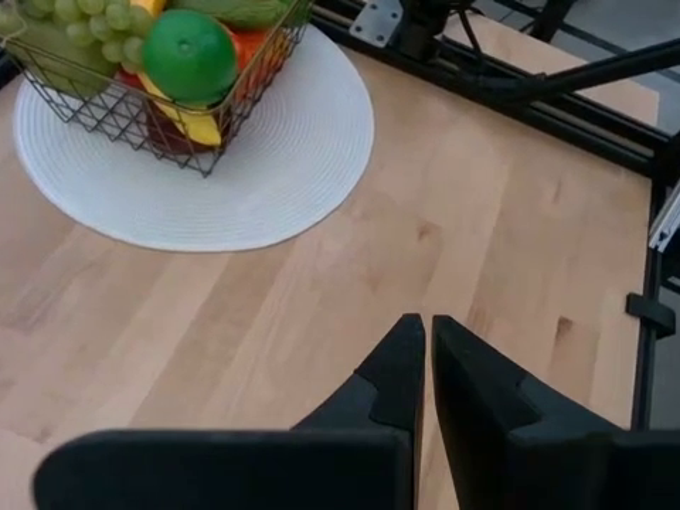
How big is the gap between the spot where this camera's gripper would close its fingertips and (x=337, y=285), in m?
0.343

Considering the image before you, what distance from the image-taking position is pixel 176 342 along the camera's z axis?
408 mm

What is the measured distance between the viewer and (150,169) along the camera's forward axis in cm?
48.3

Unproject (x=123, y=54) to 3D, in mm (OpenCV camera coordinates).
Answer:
(-170, -159, 380)

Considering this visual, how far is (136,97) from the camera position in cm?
51.5

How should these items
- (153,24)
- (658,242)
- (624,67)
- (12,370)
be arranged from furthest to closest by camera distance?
(658,242), (624,67), (12,370), (153,24)

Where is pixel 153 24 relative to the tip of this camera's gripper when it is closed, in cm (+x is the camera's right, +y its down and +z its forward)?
(-15.6, -18.8, 24.1)

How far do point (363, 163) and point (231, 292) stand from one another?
0.670ft

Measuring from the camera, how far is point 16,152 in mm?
475

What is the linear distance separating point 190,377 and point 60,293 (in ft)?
0.447

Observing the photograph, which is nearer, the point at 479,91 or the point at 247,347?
the point at 247,347

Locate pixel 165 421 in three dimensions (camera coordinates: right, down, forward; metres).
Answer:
(-0.139, 0.134, 0.379)

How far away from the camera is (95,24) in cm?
36.4

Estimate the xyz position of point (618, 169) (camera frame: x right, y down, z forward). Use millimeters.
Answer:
(365, -113, 568)

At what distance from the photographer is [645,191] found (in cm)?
55.6

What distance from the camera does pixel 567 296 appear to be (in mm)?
473

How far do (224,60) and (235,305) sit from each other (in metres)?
0.207

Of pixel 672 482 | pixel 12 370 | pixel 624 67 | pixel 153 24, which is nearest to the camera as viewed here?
pixel 672 482

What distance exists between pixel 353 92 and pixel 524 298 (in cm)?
31.6

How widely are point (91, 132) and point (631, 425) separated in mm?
615

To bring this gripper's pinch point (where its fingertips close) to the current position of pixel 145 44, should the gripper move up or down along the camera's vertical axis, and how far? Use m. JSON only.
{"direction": "up", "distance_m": 0.175}

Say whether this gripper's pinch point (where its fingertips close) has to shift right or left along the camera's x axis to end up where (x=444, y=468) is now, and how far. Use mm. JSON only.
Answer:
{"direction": "right", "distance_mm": 69}

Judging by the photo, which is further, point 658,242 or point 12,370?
point 658,242

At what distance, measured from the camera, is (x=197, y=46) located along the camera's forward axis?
0.341 metres

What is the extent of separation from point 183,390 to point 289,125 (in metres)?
0.302

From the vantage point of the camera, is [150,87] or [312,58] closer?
[150,87]

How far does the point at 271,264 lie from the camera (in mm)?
452
